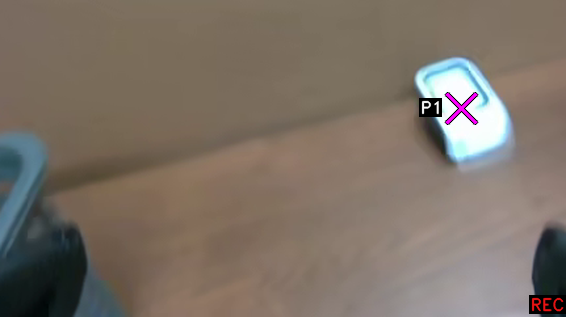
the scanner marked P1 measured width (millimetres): 103
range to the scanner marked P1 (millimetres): 607
